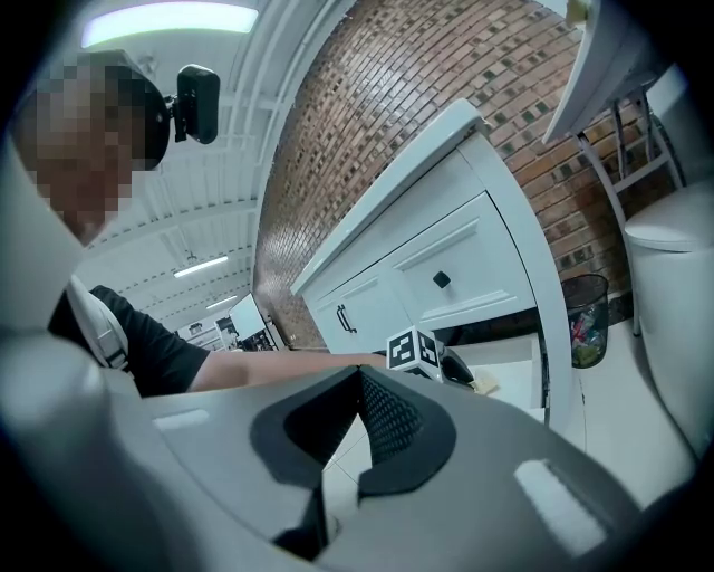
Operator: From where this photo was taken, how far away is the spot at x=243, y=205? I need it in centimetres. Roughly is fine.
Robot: 252 cm
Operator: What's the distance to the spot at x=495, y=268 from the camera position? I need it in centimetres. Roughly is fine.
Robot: 26 cm
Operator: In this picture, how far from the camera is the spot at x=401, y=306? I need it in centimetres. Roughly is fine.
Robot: 45 cm
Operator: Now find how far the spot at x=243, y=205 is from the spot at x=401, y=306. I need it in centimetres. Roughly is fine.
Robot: 335 cm
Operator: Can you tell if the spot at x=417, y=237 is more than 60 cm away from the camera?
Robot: No
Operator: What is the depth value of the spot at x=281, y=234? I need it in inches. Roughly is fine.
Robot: 85 in
